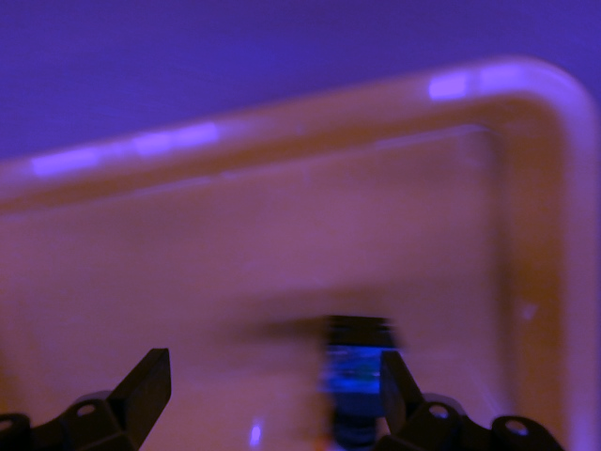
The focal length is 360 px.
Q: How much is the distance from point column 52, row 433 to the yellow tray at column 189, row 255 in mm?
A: I get 99 mm.
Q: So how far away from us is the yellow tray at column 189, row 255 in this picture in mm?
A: The depth is 190 mm.
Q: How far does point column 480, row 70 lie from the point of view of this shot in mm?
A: Maybe 152 mm.
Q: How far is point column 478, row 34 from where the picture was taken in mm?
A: The camera is 162 mm from point column 478, row 34.
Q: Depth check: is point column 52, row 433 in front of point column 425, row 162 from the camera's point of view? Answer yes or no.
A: Yes
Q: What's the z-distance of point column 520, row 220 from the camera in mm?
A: Close to 180 mm.
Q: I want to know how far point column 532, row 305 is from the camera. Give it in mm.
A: I'd say 187 mm.
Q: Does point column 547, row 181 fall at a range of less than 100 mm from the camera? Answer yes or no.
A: No
